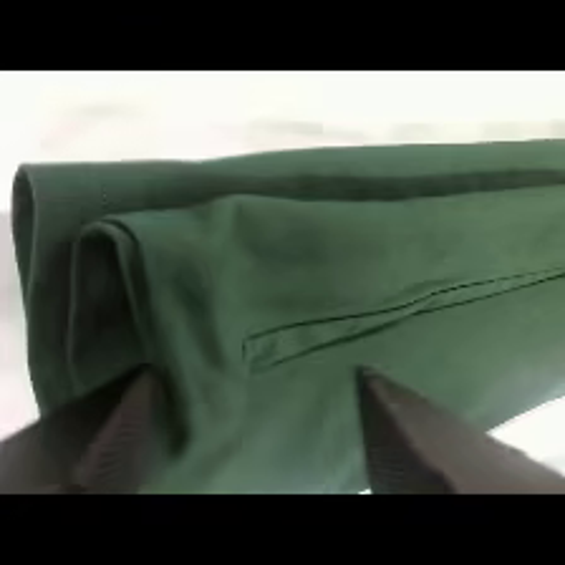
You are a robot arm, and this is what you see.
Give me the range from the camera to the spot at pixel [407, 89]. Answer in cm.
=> 27.8
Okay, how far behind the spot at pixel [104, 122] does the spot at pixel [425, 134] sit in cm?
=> 9.6
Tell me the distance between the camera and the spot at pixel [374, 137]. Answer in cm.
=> 26.8
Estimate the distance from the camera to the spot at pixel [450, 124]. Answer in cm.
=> 30.0
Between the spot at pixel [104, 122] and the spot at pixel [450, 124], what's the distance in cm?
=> 18.1
